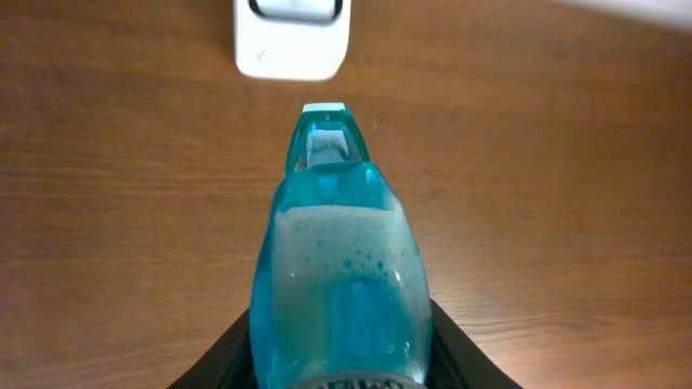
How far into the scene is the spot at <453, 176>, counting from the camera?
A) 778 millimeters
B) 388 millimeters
B
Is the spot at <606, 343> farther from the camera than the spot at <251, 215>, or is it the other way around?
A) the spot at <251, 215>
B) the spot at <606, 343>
B
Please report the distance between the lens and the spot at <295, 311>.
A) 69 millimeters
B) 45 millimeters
A
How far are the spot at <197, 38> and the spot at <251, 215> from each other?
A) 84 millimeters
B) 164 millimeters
B
